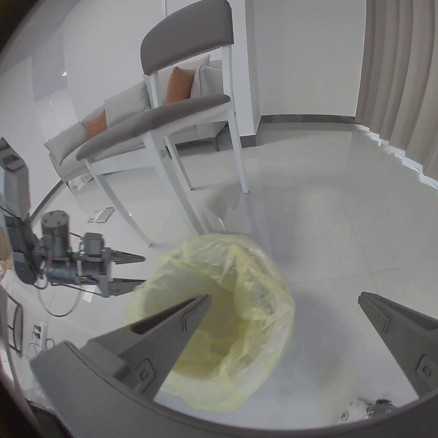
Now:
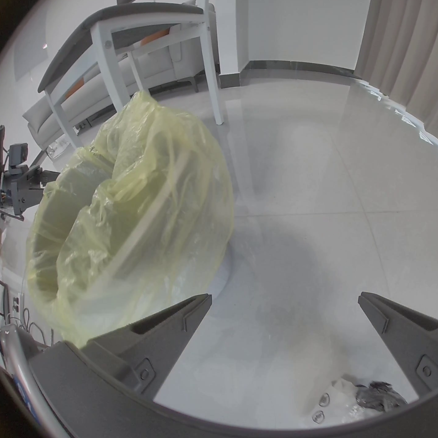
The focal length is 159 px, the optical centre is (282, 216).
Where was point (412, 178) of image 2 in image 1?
[412, 231]
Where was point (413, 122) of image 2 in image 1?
[413, 165]
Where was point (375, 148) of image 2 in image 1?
[379, 207]
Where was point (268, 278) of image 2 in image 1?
[300, 332]
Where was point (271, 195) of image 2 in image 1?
[297, 265]
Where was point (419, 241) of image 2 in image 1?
[417, 290]
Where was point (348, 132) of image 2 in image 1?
[354, 194]
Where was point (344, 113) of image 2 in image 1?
[350, 171]
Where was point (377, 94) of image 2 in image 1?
[377, 139]
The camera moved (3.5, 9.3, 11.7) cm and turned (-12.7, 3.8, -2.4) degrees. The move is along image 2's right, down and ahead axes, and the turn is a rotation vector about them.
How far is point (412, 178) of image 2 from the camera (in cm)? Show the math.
Same point in image 1: (412, 231)
Lens distortion: too large to triangulate
Estimated depth ≈ 46.4 cm
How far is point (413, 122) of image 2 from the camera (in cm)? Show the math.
Same point in image 1: (413, 165)
Lens distortion: too large to triangulate
Estimated depth ≈ 78.5 cm
